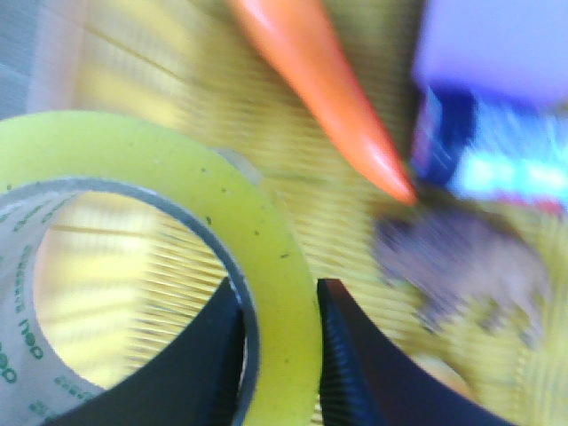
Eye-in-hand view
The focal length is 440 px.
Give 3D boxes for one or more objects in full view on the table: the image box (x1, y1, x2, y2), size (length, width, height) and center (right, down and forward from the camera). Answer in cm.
1. gray toy animal: [375, 209, 550, 347], [9.1, 6.7, 2.0], [9.6, 3.3, 23.9] cm

